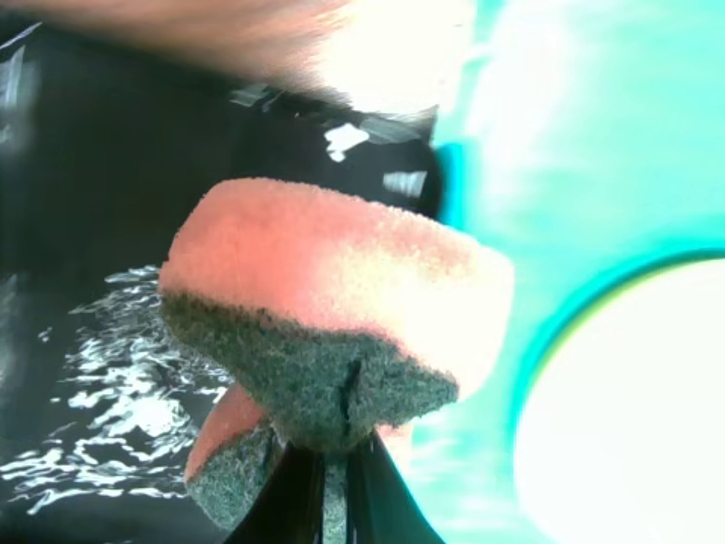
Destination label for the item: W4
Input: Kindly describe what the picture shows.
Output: The picture shows a soft two-tone object, pinkish and grey-green, in front of dark gripper tips, with a shiny black surface on the left and a bright turquoise area with a round white shape on the right.
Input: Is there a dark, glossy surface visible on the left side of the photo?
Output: Yes, there is.
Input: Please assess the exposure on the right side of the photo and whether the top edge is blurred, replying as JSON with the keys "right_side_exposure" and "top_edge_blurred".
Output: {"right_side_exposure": "very bright, overexposed in places", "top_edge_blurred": true}
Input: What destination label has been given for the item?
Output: The destination label given is W4.
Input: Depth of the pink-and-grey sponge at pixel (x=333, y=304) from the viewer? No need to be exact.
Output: 0.07 m.
